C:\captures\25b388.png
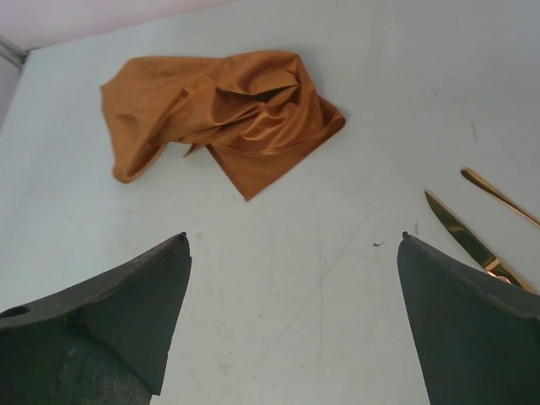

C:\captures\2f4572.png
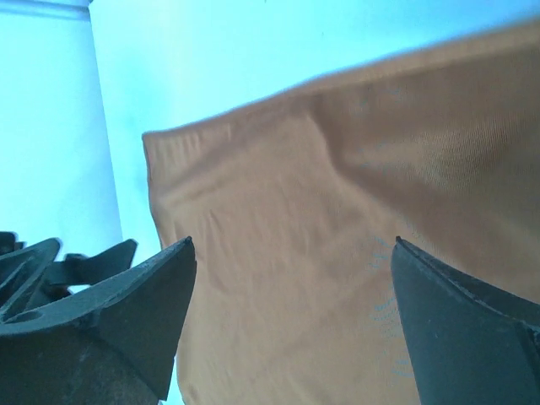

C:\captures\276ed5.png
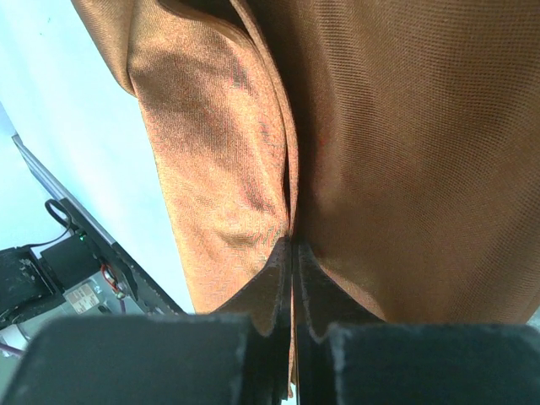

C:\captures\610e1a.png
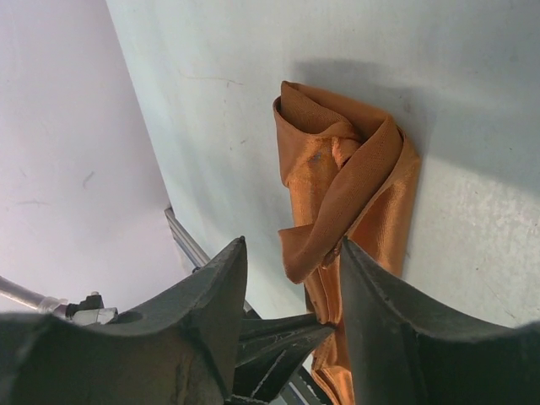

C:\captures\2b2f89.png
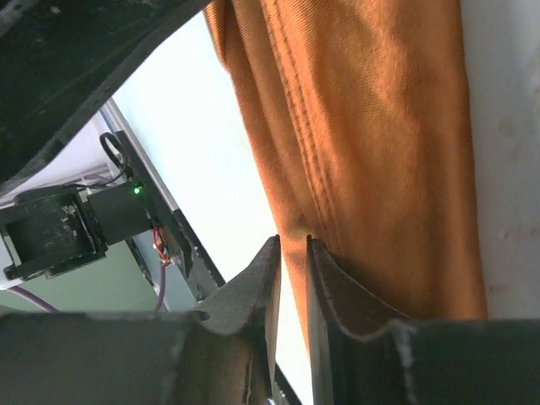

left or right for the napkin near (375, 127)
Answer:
right
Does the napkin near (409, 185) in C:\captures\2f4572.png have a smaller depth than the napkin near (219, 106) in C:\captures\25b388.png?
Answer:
yes
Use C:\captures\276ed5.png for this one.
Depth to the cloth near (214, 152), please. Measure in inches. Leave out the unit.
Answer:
6
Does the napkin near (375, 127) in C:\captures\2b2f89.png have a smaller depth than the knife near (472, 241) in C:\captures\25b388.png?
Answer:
yes
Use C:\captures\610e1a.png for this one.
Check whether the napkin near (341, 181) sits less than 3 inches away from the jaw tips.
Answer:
yes
